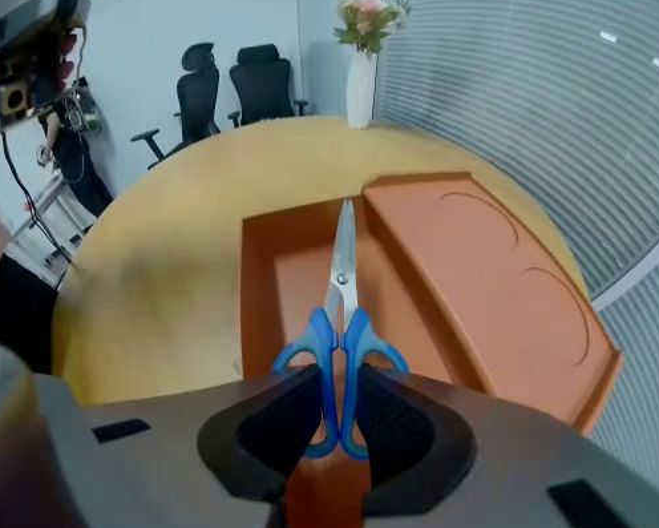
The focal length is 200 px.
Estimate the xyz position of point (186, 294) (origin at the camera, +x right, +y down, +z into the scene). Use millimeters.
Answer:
(-156, 33, 193)

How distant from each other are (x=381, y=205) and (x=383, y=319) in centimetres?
10.2

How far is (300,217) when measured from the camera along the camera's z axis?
0.630 ft

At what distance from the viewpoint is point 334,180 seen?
0.33 meters

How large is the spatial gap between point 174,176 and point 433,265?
53.2 cm

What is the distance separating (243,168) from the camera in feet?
1.21

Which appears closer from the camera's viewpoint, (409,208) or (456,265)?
(456,265)

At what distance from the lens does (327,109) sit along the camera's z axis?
1199 millimetres

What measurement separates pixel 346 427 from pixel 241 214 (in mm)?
277

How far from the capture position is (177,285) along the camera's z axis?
20.0 centimetres

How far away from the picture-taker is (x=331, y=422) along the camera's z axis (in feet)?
0.30

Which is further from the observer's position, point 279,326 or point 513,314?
point 279,326

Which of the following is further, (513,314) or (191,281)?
(191,281)

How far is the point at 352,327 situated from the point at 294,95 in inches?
79.37

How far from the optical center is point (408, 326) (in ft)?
0.55

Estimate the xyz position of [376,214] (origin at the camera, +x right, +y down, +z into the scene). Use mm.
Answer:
(41, -43, 169)

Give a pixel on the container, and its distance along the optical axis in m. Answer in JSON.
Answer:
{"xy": [274, 275], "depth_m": 0.207}

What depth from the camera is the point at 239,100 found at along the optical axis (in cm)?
125.8

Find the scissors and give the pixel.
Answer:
(343, 314)
